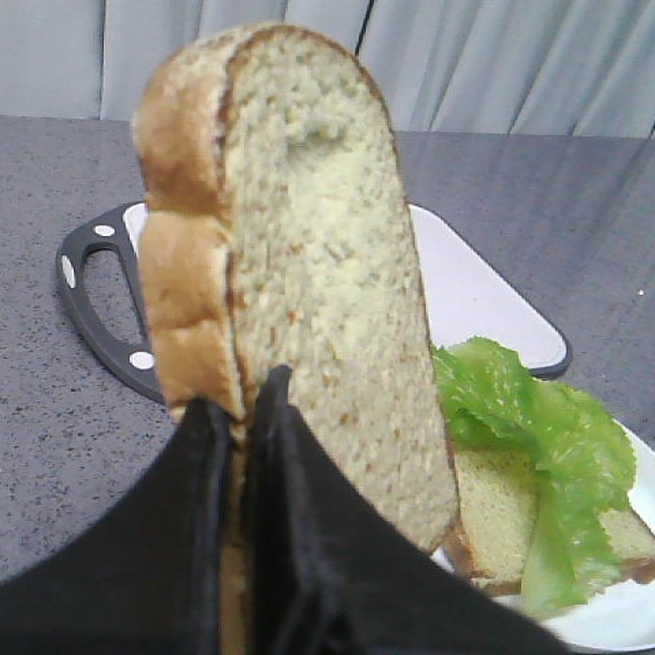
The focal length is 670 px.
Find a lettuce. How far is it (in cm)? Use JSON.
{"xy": [498, 405], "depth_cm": 36.5}
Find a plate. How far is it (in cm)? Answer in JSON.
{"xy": [632, 617], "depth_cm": 32.5}
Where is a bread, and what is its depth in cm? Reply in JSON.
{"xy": [486, 546], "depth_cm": 32.0}
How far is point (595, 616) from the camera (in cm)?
32.3
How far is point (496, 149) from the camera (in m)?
0.844
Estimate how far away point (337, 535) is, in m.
0.076
